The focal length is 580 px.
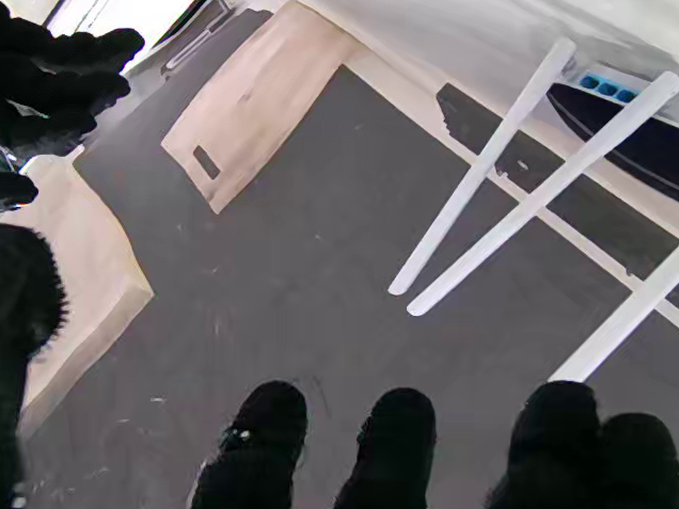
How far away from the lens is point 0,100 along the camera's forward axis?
301 mm

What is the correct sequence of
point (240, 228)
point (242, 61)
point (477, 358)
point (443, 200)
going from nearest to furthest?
1. point (477, 358)
2. point (443, 200)
3. point (240, 228)
4. point (242, 61)

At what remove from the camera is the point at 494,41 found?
0.49 meters

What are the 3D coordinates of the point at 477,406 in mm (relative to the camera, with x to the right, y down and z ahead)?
(133, 148, 569)

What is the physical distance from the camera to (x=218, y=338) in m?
0.75

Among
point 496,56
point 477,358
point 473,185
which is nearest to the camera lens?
point 473,185

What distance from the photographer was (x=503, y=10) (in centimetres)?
44.0

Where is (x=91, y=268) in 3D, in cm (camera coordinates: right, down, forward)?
(-40.1, 2.3, 91.5)

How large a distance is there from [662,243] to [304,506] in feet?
1.43

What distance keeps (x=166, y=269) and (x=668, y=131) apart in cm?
65.9

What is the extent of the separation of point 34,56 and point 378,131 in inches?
19.24

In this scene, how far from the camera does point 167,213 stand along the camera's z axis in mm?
877

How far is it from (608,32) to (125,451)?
712 mm

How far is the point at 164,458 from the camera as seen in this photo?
719 millimetres

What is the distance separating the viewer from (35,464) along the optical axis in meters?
0.82

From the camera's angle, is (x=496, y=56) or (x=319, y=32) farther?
(x=319, y=32)

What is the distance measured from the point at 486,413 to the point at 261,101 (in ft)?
1.77

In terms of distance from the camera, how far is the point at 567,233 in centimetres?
59.0

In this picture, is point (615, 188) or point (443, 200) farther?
point (443, 200)

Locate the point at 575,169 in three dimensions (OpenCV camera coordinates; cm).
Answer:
(13.7, -4.9, 35.3)

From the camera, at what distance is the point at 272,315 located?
72.1 centimetres

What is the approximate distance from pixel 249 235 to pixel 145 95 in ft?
1.32
